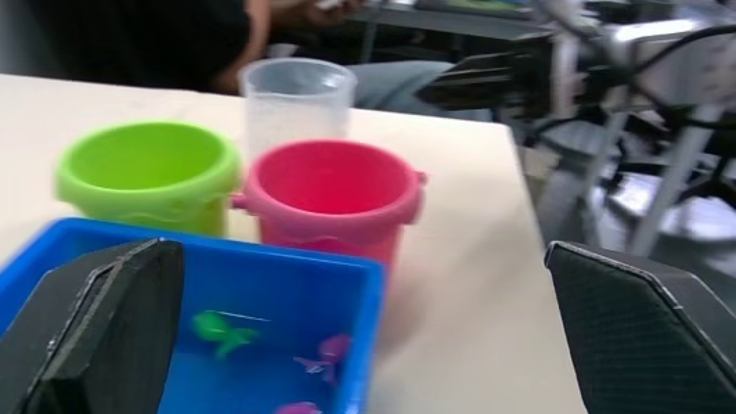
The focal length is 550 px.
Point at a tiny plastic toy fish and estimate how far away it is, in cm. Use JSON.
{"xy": [213, 328], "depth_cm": 32.0}
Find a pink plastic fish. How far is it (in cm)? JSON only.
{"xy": [332, 349], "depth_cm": 30.5}
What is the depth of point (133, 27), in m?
0.865
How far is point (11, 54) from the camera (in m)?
0.881
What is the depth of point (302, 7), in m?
1.073
